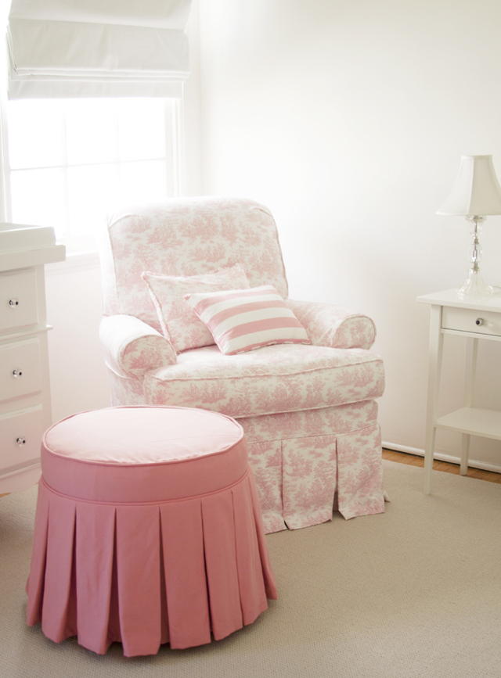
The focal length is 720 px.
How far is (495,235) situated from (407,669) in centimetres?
158

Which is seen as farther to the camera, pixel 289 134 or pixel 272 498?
pixel 289 134

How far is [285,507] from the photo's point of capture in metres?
2.24

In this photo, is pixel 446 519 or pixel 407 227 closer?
pixel 446 519

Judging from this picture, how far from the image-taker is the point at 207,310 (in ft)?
7.89

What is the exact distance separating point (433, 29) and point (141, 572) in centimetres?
214

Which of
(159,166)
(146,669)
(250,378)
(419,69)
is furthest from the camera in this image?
(159,166)

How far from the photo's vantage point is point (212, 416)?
1839mm

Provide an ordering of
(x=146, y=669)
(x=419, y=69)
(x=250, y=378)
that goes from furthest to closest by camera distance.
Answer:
(x=419, y=69) → (x=250, y=378) → (x=146, y=669)

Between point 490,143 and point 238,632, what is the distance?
184 centimetres

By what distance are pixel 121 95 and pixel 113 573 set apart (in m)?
2.09

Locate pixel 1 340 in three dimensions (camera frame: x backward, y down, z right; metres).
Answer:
(-2.01, 0.00, -0.70)

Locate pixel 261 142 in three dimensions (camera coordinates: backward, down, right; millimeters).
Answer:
(-3184, -873, 50)

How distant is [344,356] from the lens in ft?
7.38

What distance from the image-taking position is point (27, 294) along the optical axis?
205 cm

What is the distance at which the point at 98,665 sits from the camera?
157 centimetres

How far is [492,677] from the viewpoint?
5.07ft

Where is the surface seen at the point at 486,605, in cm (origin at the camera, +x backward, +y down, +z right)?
(-182, 68, 60)

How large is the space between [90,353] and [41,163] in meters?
0.80

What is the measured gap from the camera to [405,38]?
2672mm

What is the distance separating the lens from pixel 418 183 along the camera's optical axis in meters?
2.74

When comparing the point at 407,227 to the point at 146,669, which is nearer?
the point at 146,669

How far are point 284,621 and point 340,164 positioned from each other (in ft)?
6.12
